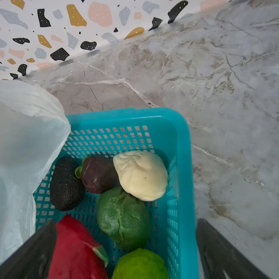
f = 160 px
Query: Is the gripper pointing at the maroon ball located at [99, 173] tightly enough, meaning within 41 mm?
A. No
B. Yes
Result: A
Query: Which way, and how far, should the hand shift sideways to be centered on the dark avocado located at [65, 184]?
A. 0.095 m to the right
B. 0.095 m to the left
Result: B
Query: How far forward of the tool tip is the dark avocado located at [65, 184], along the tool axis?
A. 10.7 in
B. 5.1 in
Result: B
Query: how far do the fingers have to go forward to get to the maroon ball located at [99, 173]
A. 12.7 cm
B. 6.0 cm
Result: A
